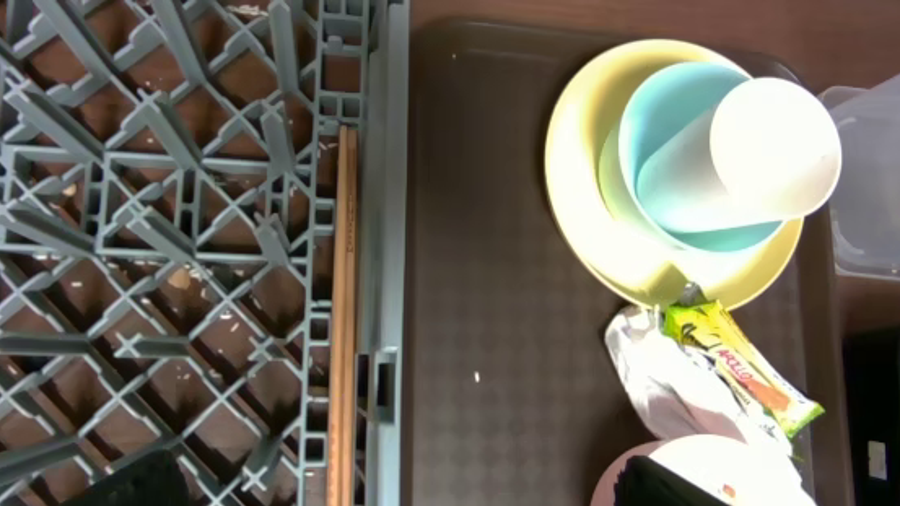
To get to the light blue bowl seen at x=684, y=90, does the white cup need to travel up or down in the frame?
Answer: Up.
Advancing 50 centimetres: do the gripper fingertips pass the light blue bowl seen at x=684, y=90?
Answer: Yes.
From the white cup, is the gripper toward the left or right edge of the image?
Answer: Left.
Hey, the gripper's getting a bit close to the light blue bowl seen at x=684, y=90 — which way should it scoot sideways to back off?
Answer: Left.
